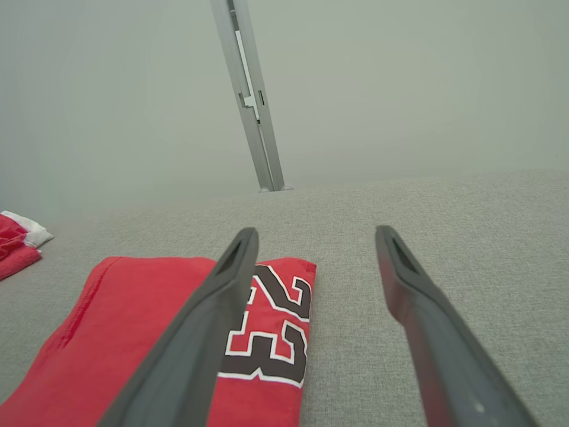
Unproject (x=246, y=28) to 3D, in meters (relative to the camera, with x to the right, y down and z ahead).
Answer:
(-0.086, -0.423, 0.668)

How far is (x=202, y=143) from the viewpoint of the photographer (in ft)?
2.687

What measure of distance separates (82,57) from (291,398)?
0.924 metres

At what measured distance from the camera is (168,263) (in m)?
0.281

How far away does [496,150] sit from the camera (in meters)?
0.702

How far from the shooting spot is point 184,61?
0.723 m

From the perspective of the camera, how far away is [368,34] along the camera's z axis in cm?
62.9

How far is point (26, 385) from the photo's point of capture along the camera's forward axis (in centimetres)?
20.9

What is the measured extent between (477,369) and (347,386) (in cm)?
16.0

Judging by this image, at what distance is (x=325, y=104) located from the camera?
2.350ft

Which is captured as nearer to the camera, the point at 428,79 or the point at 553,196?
the point at 553,196

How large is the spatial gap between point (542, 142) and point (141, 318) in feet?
2.985

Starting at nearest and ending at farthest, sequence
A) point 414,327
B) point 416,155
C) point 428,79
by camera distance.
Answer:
point 414,327, point 428,79, point 416,155

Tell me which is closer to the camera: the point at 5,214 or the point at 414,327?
the point at 414,327

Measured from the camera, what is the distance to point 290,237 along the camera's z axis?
353mm

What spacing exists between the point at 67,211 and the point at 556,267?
122.3 centimetres

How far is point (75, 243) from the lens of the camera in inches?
18.28

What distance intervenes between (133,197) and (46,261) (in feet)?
1.760

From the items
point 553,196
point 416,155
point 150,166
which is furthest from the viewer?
point 150,166

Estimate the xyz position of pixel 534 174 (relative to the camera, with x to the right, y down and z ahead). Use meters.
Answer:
(0.374, -0.059, 0.404)

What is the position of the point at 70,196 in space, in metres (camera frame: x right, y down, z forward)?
(-0.682, -0.054, 0.975)

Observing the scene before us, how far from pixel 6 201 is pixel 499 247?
138.0cm

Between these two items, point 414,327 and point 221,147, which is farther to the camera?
point 221,147
